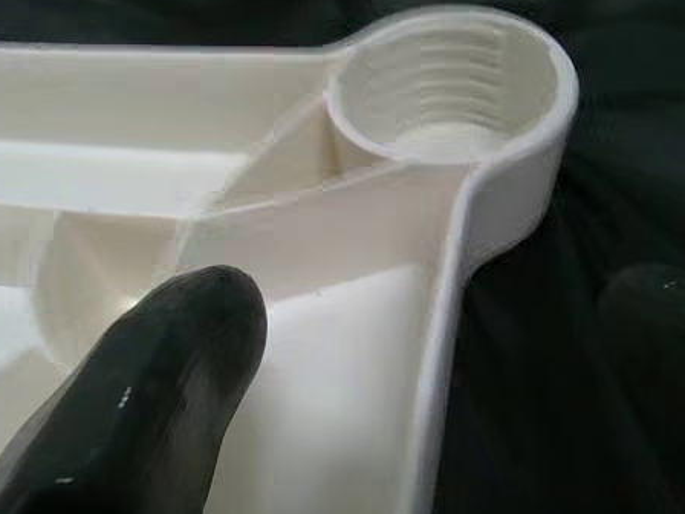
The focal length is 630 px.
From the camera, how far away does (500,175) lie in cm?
13.7

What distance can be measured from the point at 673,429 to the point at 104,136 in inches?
6.77

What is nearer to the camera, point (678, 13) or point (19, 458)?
point (19, 458)

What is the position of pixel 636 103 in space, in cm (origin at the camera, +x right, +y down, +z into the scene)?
(8.8, -4.6, 18.0)

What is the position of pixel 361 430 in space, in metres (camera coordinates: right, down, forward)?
(0.004, 0.033, 0.119)

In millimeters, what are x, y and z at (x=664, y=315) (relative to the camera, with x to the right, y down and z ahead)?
(42, 8, 78)

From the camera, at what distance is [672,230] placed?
0.152 m

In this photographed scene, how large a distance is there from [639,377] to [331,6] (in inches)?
7.47

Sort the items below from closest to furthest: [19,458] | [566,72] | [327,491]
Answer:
1. [19,458]
2. [327,491]
3. [566,72]

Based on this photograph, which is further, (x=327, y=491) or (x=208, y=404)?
(x=327, y=491)

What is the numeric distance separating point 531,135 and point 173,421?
4.28 inches

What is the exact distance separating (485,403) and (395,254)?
1.50 inches

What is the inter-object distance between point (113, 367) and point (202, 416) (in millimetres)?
13

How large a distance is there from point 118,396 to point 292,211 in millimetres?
82

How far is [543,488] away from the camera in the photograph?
11.7 cm

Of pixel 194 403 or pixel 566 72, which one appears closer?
pixel 194 403

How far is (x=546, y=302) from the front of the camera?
144 mm

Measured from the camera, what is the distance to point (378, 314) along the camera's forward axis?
0.134 meters

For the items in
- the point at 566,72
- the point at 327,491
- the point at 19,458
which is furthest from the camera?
the point at 566,72

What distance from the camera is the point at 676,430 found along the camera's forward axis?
76mm

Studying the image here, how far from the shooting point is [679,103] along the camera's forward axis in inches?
7.00

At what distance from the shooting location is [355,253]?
0.141 m

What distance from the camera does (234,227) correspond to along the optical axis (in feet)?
0.459
